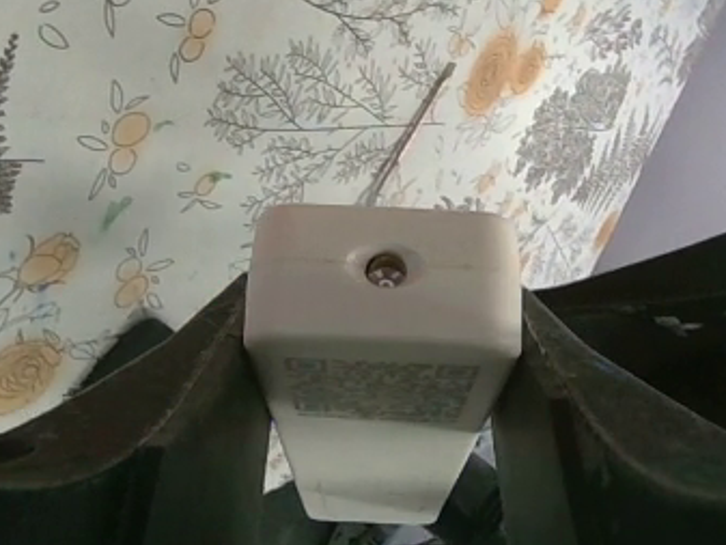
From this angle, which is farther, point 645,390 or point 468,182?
point 468,182

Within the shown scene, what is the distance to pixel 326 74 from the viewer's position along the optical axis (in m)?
0.299

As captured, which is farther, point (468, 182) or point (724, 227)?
point (724, 227)

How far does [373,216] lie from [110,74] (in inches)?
5.50

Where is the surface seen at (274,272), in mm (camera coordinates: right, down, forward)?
(-11, 0, 110)

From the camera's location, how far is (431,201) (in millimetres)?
424

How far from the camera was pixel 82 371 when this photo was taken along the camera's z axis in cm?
28.1

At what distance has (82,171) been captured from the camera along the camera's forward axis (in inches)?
9.25

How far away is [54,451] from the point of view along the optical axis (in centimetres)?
7.6

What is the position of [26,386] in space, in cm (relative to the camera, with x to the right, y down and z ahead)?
(-10.2, 3.4, 26.3)

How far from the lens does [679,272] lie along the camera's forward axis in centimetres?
20.2

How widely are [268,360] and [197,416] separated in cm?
2.7

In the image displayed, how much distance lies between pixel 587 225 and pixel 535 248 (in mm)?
98

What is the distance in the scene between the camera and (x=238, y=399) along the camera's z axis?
0.105m

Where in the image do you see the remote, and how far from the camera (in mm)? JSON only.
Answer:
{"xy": [386, 315], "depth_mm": 107}

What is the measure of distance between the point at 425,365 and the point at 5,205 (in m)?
0.150

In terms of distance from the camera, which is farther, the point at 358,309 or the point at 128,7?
the point at 128,7

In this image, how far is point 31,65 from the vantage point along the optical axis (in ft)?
0.668
